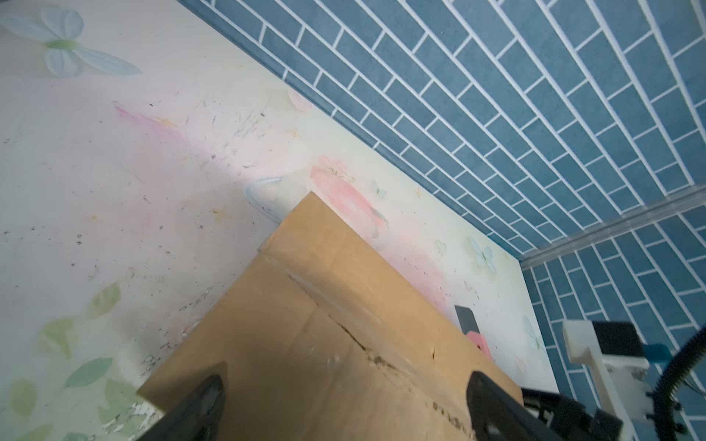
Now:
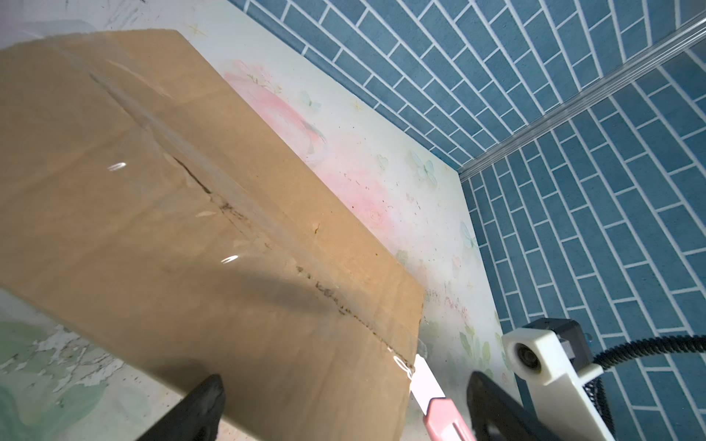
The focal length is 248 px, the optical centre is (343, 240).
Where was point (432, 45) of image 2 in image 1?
[497, 147]
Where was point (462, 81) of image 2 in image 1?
[527, 177]
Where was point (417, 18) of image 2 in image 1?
[484, 125]
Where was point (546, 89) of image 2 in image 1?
[624, 190]
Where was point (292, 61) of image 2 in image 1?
[365, 156]
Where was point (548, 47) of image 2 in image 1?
[624, 154]
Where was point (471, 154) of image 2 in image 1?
[534, 243]
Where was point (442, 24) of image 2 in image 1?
[508, 131]
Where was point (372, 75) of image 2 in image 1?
[435, 167]
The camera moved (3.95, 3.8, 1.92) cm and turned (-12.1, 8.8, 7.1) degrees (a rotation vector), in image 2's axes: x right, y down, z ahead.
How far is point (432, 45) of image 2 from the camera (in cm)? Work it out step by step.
Match in image 1: (497, 147)
Lens distortion: small, but non-square pixels can throw off triangulation
Depth by eye: about 54.4 cm
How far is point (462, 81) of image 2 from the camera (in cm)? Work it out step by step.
Match in image 1: (527, 177)
Lens distortion: small, but non-square pixels can throw off triangulation
Depth by eye: about 61.6 cm
